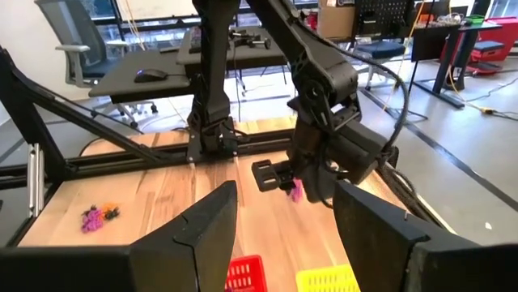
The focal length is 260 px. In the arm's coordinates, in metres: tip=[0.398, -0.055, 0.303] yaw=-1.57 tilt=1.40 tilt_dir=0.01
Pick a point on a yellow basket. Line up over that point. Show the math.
Yellow basket: pixel (333, 279)
Where the gripper would land: below the image
Offset right in the image ≈ 0.071 m
Offset up in the image ≈ 0.127 m
Image right, in the arm's axes = (cos(yaw), sin(yaw)) = (cos(-1.57), sin(-1.57)) = (0.001, -1.000)
Image up, in the arm's axes = (-sin(yaw), cos(yaw)) = (1.000, 0.001)
Move = offset right × image right + offset up × image up = 0.071 × (0.001, -1.000) + 0.127 × (1.000, 0.001) = (0.127, -0.071) m
New position = tip + move = (0.398, -0.055) + (0.127, -0.071) = (0.525, -0.126) m
Distance to move = √(0.127² + (-0.071)²) = 0.145 m
Already lined up (within 0.02 m)? 0.145 ≥ 0.02, so no
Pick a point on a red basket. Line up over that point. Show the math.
Red basket: pixel (245, 275)
Where the gripper would land: below the image
Offset right in the image ≈ -0.050 m
Offset up in the image ≈ 0.145 m
Image right, in the arm's axes = (cos(yaw), sin(yaw)) = (cos(-1.57), sin(-1.57)) = (0.001, -1.000)
Image up, in the arm's axes = (-sin(yaw), cos(yaw)) = (1.000, 0.001)
Move = offset right × image right + offset up × image up = -0.050 × (0.001, -1.000) + 0.145 × (1.000, 0.001) = (0.145, 0.050) m
New position = tip + move = (0.398, -0.055) + (0.145, 0.050) = (0.543, -0.005) m
Distance to move = √(0.145² + 0.050²) = 0.153 m
Already lined up (within 0.02 m)? 0.153 ≥ 0.02, so no
